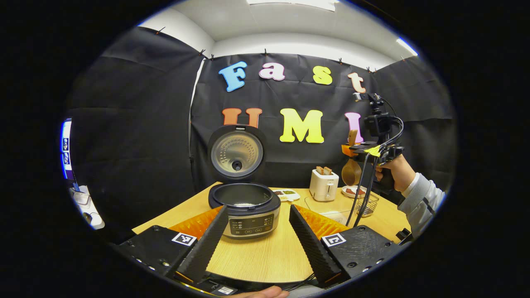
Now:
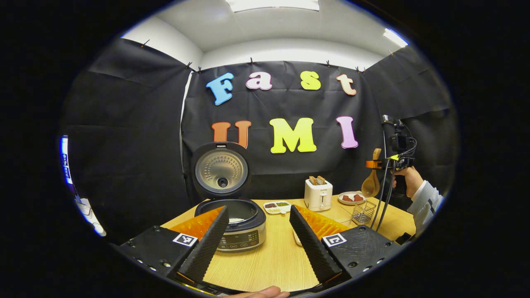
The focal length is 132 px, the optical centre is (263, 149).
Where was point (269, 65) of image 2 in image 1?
[283, 57]
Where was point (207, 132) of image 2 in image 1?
[217, 117]
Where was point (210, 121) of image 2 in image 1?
[220, 106]
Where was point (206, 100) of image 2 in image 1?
[218, 86]
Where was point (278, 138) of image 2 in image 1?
[288, 128]
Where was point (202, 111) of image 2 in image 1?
[213, 96]
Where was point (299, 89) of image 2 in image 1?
[311, 82]
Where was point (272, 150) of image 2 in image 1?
[281, 138]
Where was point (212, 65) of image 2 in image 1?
[225, 53]
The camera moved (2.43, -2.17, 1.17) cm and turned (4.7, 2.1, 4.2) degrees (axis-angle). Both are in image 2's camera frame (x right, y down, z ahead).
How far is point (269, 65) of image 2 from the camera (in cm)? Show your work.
Same point in image 1: (283, 57)
Lens distortion: too large to triangulate
Estimated depth ~ 108.5 cm
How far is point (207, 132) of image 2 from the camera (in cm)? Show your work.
Same point in image 1: (217, 117)
Lens distortion: too large to triangulate
Estimated depth ~ 105.3 cm
